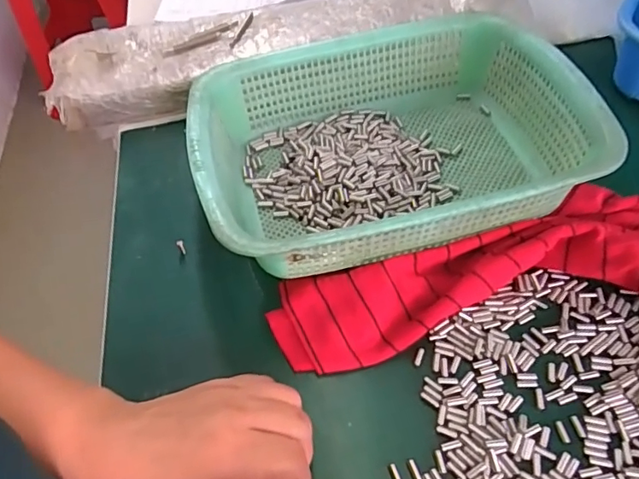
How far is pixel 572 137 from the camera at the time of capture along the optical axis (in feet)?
1.308

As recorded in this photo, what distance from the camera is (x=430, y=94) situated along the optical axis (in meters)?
0.508

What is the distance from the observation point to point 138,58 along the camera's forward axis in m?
0.515

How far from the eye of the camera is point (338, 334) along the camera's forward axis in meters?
0.366

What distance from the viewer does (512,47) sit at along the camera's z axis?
0.452 metres

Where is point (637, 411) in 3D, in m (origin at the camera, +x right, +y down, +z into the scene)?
(0.201, 0.108, 0.332)

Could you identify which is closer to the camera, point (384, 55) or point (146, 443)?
point (146, 443)

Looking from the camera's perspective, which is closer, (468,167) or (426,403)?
(426,403)

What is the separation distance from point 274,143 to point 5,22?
1.398 m

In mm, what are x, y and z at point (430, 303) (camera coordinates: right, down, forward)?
(78, 45, 367)

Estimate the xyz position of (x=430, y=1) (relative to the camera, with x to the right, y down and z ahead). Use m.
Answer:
(0.121, -0.259, 0.567)

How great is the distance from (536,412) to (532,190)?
142 mm

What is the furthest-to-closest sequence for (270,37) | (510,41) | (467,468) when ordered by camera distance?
(270,37) → (510,41) → (467,468)

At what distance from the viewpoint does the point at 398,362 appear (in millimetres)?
362

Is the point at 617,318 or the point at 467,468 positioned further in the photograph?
the point at 617,318

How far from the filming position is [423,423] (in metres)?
0.337

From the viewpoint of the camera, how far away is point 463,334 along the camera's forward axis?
0.368m

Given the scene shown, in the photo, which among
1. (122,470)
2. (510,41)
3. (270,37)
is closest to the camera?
(122,470)

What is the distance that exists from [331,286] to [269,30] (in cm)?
30.4

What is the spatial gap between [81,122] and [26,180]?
133.1 cm

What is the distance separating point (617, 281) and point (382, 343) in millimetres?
181

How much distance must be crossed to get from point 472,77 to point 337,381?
1.040ft

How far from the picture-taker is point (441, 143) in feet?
1.553
